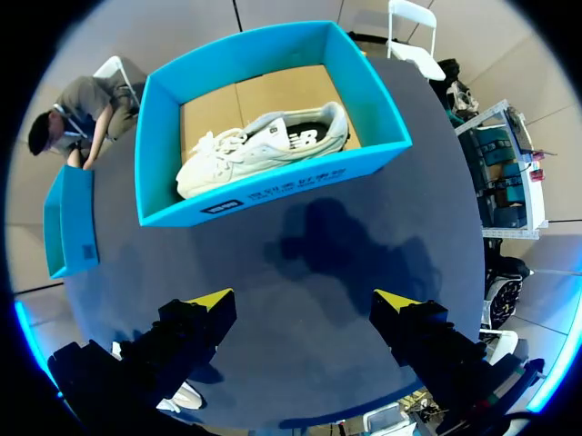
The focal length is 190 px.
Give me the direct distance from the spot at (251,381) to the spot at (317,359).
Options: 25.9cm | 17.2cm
17.2cm
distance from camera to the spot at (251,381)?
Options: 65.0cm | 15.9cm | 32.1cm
32.1cm
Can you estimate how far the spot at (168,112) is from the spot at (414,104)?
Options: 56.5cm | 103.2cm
56.5cm
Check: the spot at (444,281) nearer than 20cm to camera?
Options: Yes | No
No
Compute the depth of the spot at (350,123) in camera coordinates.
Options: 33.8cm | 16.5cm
33.8cm
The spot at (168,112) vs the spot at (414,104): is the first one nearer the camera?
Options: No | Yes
Yes
